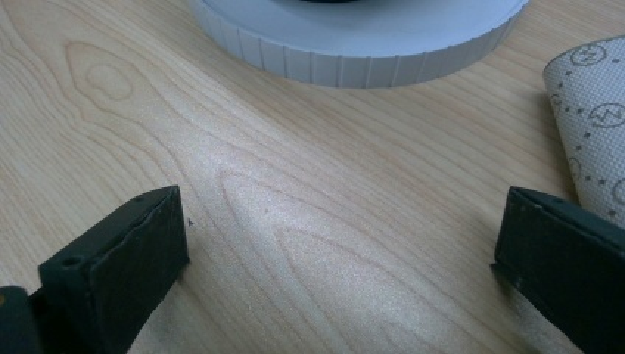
> Does the spot at (112, 137) lie farther from the camera than the spot at (344, 322)?
Yes
> Find the depth of the pale patterned cloth at pixel (590, 103).
9.7 centimetres
> Tell me the distance from the viewpoint to the spot at (553, 263).
6.9 centimetres
> Which is further off, the spot at (341, 186) or the spot at (593, 238)?
The spot at (341, 186)
